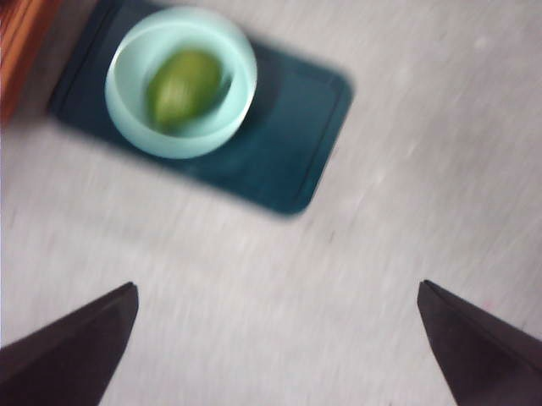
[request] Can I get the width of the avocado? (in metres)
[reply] About 0.056 metres.
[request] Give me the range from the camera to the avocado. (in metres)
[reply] About 0.330 metres.
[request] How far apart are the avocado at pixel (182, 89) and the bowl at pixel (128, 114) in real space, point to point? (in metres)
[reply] About 0.051 metres.
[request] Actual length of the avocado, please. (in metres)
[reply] About 0.081 metres.
